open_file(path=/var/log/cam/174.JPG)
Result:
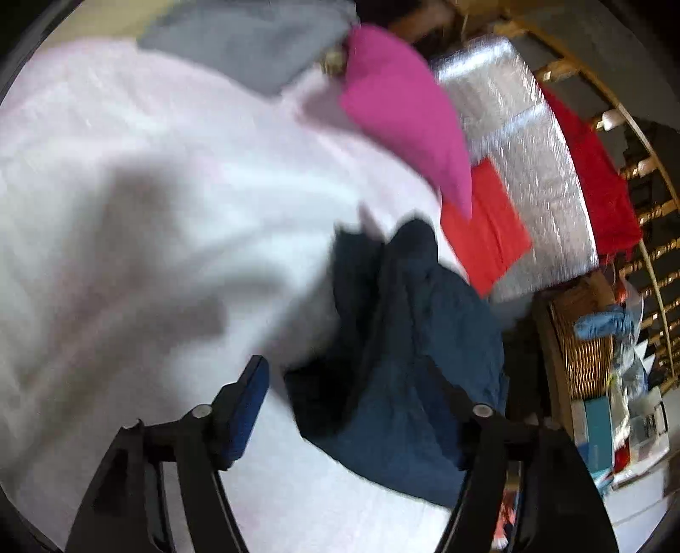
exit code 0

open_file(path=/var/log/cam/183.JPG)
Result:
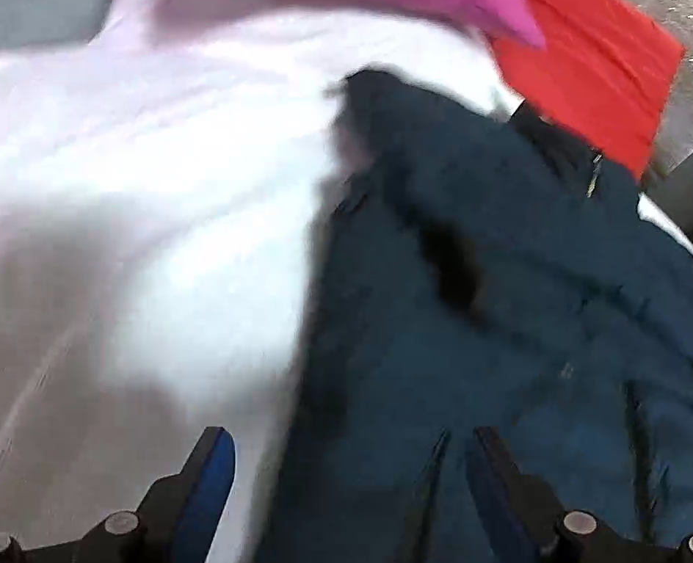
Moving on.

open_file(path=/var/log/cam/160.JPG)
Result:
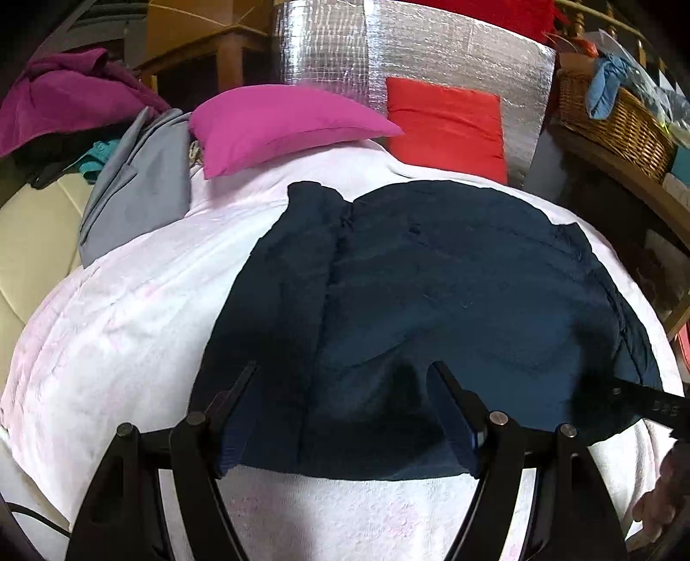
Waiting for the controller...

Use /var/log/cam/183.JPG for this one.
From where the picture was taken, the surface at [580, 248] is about 28.0 cm away.
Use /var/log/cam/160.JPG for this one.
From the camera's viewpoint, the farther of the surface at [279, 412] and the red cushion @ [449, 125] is the red cushion @ [449, 125].
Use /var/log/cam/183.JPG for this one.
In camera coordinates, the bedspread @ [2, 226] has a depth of 18.5 cm.
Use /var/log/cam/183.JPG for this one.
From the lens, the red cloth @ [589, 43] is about 65.8 cm away.
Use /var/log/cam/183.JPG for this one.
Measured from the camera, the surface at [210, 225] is 23.8 cm away.
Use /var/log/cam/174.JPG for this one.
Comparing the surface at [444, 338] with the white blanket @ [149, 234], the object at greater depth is the surface at [444, 338].
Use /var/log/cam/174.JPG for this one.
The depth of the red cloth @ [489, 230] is 78.8 cm.
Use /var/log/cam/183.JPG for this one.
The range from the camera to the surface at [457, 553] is 15.9 cm.
